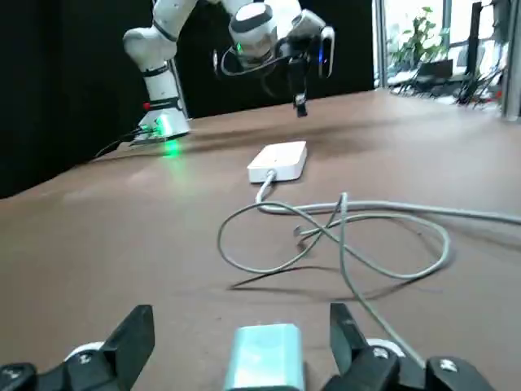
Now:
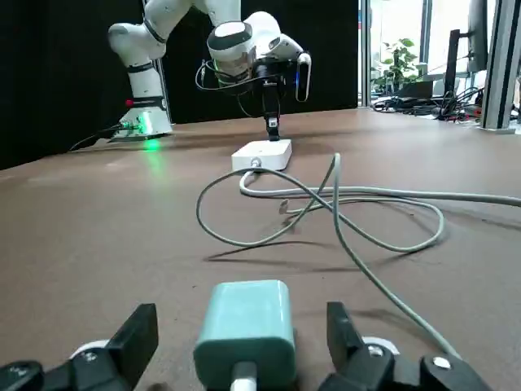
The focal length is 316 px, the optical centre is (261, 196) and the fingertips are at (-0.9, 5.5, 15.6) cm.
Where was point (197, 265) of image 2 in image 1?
[221, 294]
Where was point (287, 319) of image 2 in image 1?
[299, 365]
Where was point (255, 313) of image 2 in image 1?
[271, 360]
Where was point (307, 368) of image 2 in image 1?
out of view
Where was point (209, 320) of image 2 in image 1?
[233, 367]
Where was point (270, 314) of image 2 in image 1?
[284, 361]
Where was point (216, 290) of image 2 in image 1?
[237, 335]
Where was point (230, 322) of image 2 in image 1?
[250, 369]
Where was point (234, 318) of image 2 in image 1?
[253, 365]
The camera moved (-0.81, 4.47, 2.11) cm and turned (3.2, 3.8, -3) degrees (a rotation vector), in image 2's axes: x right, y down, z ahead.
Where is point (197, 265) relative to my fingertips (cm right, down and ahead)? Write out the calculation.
Match in image 1: (221, 294)
Lens distortion: small
Without the rotation = (221, 294) rotated by (-3.2, -3.8, 3) degrees = (193, 312)
Disparity in y = 312 - 265 = 47 px
Pixels from centre = 312 - 196 = 116 px
Depth = (focal length × move down - pixels from centre × move ahead) / disparity = (316 × 4.47 - 116 × 2.11) / 47 = (1412.52 - 244.76) / 47 = 1167.76 / 47 = 24.8 cm
Right of the camera = (x - centre x) × depth / focal length = (197 - 261) × 24.8 / 316 = -5.0 cm
Down from the camera = (y - centre y) × depth / focal length = (265 - 196) × 24.8 / 316 = 5.4 cm
Offset = (right, down, depth) - fingertips = (-5.0, 5.4, 24.8) - (-0.9, 5.5, 15.6) = (-4.1, -0.1, 9.2) cm
Would the fingertips close on that exact spot? no
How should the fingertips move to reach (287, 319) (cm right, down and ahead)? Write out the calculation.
Match in image 1: (299, 365)
Lens distortion: small
Without the rotation = (299, 365) rotated by (-3.2, -3.8, 3) degrees = (269, 389)
Disparity in y = 389 - 319 = 70 px
Pixels from centre = 389 - 196 = 193 px
Depth = (focal length × move down - pixels from centre × move ahead) / disparity = (316 × 4.47 - 193 × 2.11) / 70 = (1412.52 - 407.23) / 70 = 1005.29 / 70 = 14.4 cm
Right of the camera = (x - centre x) × depth / focal length = (287 - 261) × 14.4 / 316 = 1.2 cm
Down from the camera = (y - centre y) × depth / focal length = (319 - 196) × 14.4 / 316 = 5.6 cm
Offset = (right, down, depth) - fingertips = (1.2, 5.6, 14.4) - (-0.9, 5.5, 15.6) = (2.1, 0.1, -1.2) cm
Would the fingertips close on that exact spot? maybe
